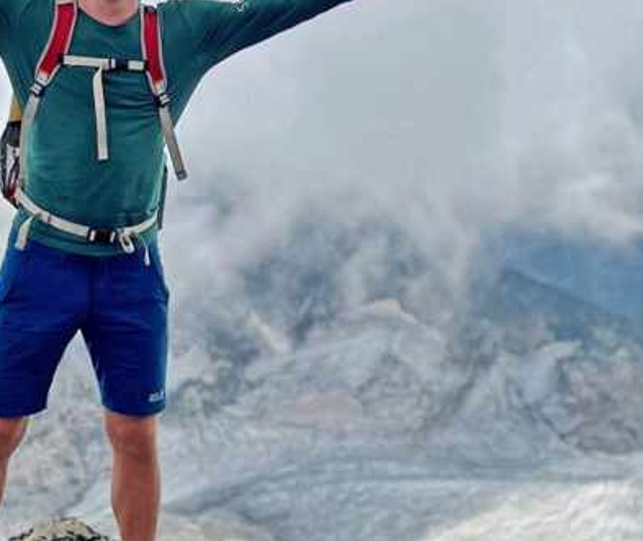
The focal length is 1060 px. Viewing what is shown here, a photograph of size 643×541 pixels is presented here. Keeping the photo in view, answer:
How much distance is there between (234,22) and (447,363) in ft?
238

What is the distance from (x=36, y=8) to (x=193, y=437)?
6488 cm

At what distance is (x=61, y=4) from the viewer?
6.00 m

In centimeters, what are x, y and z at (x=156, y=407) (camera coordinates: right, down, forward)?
(-104, 86, 667)

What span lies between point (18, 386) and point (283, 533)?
51.0 m

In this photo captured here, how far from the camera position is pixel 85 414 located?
72.1m

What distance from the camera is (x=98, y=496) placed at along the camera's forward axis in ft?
205

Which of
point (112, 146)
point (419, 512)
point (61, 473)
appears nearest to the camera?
point (112, 146)

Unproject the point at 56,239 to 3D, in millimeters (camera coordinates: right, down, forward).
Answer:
(-1575, -183, 6185)

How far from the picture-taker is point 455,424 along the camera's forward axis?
230ft

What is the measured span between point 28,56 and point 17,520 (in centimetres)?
5797

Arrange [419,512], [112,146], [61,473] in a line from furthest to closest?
[61,473]
[419,512]
[112,146]

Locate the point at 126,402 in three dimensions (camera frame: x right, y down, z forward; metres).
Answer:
(-1.21, 0.82, 6.56)

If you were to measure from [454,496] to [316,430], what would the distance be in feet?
50.2

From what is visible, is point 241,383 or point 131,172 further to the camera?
point 241,383

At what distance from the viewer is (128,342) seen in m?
6.46

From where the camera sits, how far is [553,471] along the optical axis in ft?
205

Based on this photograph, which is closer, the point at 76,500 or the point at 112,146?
the point at 112,146

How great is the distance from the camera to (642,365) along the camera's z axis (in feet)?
264

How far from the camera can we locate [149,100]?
621 cm

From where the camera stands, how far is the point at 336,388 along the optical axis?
76.1 metres

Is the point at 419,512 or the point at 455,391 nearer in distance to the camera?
the point at 419,512

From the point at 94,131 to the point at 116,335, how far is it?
1270 mm
